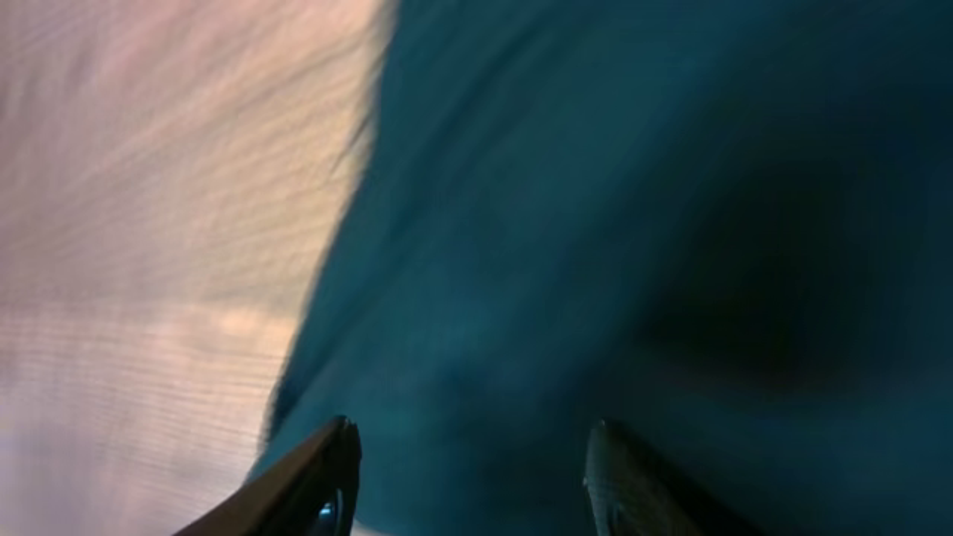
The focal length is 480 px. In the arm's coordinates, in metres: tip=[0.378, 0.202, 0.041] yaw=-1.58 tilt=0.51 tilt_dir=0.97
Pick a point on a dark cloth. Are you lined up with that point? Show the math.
Dark cloth: at (644, 247)
Where the gripper would land: (544, 364)
Gap right in the picture ≈ 0.026 m
Gap up in the picture ≈ 0.034 m
Picture right, in the arm's axes = (cos(yaw), sin(yaw)) = (cos(-1.58), sin(-1.58)) = (-0.009, -1.000)
Picture up, in the arm's axes = (-sin(yaw), cos(yaw)) = (1.000, -0.009)
Move = gap right * picture right + gap up * picture up = 0.026 * (-0.009, -1.000) + 0.034 * (1.000, -0.009) = (0.034, -0.026) m
Target = tip + move = (0.378, 0.202) + (0.034, -0.026) = (0.412, 0.176) m
Distance to move = sqrt(0.034^2 + (-0.026)^2) = 0.043 m
Lined up (within 0.02 m)? 0.043 >= 0.02, so no
